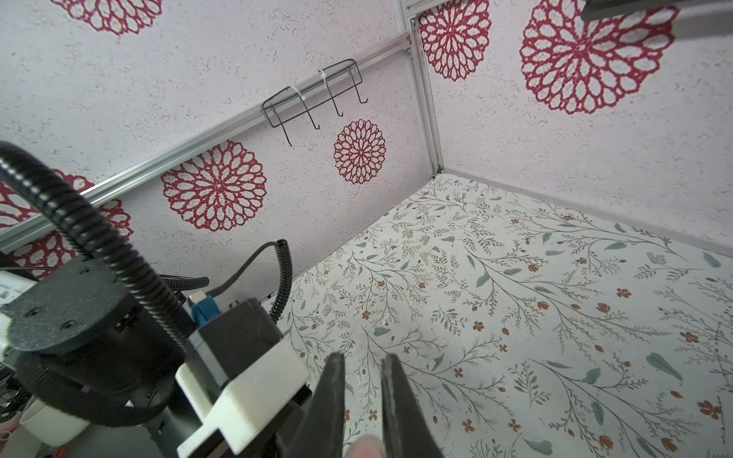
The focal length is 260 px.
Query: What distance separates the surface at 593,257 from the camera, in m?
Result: Looks like 0.439 meters.
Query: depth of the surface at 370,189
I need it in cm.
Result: It's 80.0 centimeters away.
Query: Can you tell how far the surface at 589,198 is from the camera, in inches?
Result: Approximately 21.0 inches.
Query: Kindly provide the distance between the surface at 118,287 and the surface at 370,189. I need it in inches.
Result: It comes to 27.2 inches.
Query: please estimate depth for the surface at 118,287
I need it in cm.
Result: Its depth is about 14.1 centimeters.
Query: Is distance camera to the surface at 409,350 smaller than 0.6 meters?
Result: Yes.
